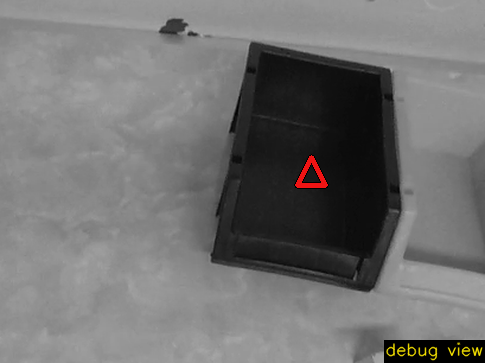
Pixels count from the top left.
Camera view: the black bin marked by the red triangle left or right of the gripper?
right
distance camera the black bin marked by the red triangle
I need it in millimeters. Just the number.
420
